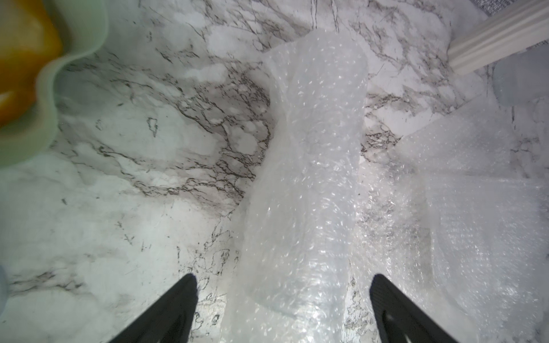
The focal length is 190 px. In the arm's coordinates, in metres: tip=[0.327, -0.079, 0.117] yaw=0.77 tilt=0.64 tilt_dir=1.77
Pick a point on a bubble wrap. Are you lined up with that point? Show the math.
Bubble wrap: at (286, 294)
Going straight down, the gripper lands at: (242, 233)
Offset right in the image: about 0.015 m
Offset up in the image: about -0.020 m
Image right, in the arm's axes = (cos(yaw), sin(yaw)) = (cos(0.77), sin(0.77)) = (0.718, 0.696)
Image up, in the arm's axes = (-sin(yaw), cos(yaw)) = (-0.696, 0.718)
Move = offset right * image right + offset up * image up = 0.015 * (0.718, 0.696) + (-0.020) * (-0.696, 0.718) = (0.025, -0.004) m
New position = tip + move = (0.327, -0.079) + (0.025, -0.004) = (0.352, -0.083) m
Length of the move = sqrt(0.025^2 + (-0.004)^2) = 0.025 m
Lined up (within 0.02 m)? 0.025 >= 0.02, so no
